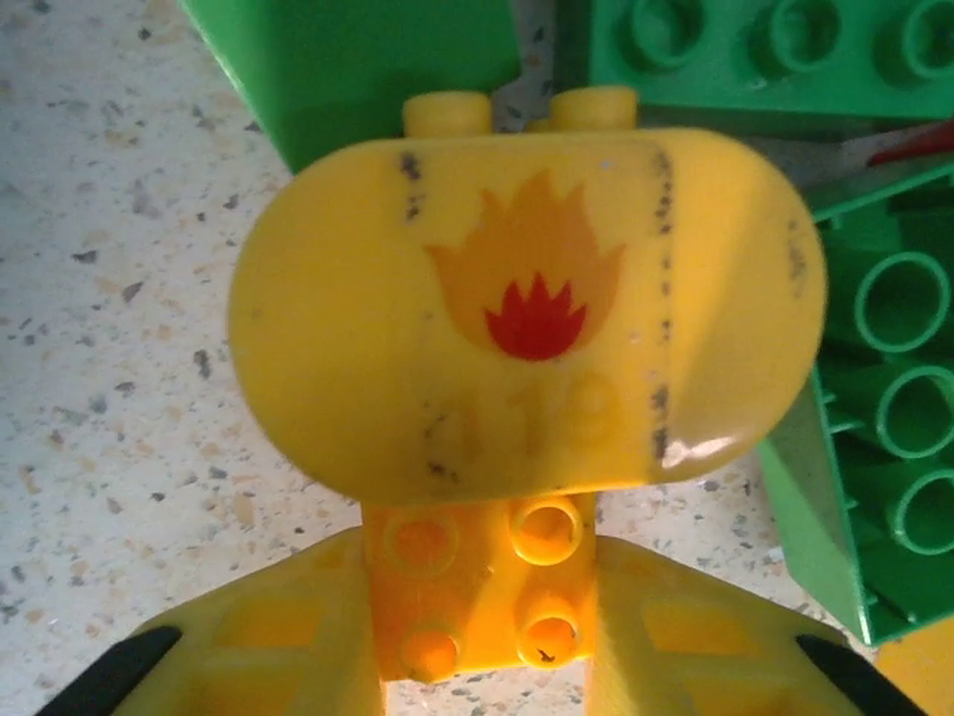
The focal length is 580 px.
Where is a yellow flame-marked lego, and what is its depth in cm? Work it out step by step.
Location: (522, 306)
Edges: (230, 314), (823, 271)
Size in pixels = sqrt((823 - 230)^2 + (314 - 271)^2) = 595 px
Physical size ≈ 6.1 cm
Distance = focal length * physical size / size in pixels = 580 * 6.1 / 595 = 5.9 cm
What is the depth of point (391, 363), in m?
0.058
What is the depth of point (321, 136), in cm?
6.7
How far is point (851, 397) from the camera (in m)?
0.082
